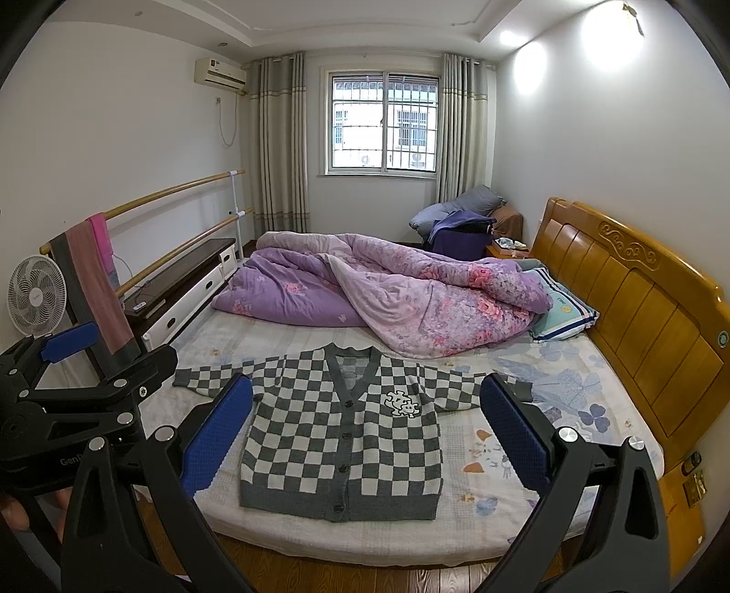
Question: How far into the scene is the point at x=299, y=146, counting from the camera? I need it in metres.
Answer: approx. 3.009 m

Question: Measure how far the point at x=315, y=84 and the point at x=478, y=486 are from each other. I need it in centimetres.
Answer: approx. 396.5 cm

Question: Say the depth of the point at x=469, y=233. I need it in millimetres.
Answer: approx. 2381 mm

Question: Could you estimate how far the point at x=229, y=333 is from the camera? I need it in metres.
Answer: approx. 1.160 m

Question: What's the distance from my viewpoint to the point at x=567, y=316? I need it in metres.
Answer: approx. 1.149 m

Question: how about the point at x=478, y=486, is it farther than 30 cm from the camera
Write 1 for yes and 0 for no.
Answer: 1

